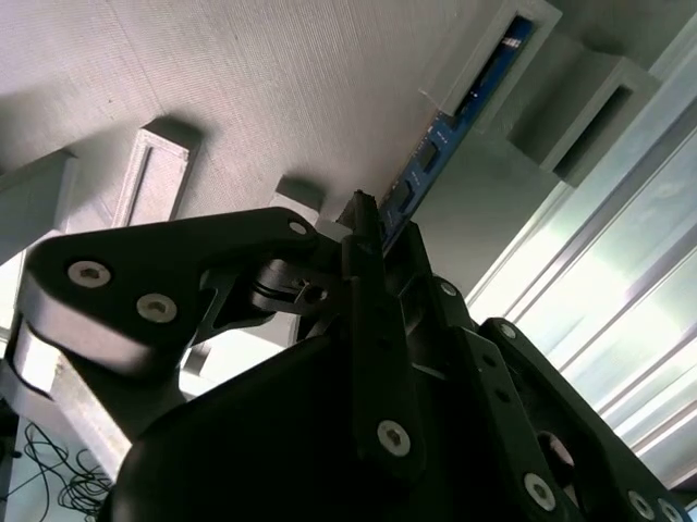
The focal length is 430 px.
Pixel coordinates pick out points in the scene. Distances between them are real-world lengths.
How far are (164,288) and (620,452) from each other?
93 millimetres

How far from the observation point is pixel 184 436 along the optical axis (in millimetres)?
57

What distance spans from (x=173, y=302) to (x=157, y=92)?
0.098 metres

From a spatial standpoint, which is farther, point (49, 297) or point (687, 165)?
point (687, 165)

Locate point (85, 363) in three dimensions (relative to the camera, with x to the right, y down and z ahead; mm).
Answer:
(-41, 17, 66)

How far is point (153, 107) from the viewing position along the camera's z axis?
0.471 feet

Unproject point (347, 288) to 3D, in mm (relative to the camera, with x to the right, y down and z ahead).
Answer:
(0, 7, 98)

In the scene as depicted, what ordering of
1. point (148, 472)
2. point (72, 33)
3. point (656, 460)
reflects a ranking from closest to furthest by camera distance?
point (148, 472) < point (72, 33) < point (656, 460)

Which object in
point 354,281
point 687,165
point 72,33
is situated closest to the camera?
point 354,281

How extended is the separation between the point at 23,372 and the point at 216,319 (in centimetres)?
4.0

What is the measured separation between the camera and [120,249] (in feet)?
0.259

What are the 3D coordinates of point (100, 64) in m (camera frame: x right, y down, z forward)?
(-0.079, -0.062, 0.137)

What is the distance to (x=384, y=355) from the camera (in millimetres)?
79

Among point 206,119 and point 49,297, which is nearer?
point 49,297

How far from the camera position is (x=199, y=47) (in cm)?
13.4

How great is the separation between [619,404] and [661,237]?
0.324 feet

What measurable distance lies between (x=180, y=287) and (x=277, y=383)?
25mm

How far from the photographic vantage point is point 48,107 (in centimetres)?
14.5

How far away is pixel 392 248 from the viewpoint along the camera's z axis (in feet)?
0.476

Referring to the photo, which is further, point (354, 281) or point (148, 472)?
point (354, 281)

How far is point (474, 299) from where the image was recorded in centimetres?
19.0

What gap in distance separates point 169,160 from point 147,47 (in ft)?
0.115

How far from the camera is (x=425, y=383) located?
3.46 inches
